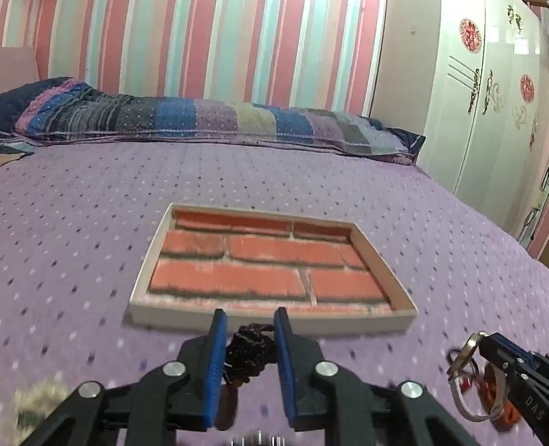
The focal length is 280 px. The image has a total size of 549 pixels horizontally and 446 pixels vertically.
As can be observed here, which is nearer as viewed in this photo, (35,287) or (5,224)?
(35,287)

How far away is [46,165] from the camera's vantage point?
25.68 inches

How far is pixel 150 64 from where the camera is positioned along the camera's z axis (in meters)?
1.403

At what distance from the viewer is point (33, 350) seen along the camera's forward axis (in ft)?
0.596

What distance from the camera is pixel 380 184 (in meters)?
0.922

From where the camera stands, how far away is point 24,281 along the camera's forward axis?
0.845 feet

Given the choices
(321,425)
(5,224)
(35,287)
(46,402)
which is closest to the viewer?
(321,425)

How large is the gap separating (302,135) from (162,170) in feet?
2.220

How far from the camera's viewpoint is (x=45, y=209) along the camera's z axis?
0.435 metres

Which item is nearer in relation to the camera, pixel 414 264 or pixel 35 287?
pixel 35 287

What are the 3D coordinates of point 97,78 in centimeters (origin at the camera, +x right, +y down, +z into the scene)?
(-107.2, -93.8, 134.0)

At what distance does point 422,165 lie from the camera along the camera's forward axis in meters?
1.416

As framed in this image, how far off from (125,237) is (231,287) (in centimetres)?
20.0

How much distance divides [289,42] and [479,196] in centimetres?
163.9

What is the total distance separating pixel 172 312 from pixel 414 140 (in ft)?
4.950

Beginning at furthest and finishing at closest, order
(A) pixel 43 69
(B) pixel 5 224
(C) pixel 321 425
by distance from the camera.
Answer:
(A) pixel 43 69 → (B) pixel 5 224 → (C) pixel 321 425

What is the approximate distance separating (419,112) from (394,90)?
31.0 cm

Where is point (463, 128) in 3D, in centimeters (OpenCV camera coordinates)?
(114.9, -58.1, 135.9)

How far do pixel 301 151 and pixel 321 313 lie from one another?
3.198ft

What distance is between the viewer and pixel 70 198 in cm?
49.0

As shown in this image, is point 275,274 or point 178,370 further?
point 275,274

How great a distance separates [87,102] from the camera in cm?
106.2

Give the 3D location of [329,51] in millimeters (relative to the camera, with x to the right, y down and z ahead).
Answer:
(384, -1138, 1598)
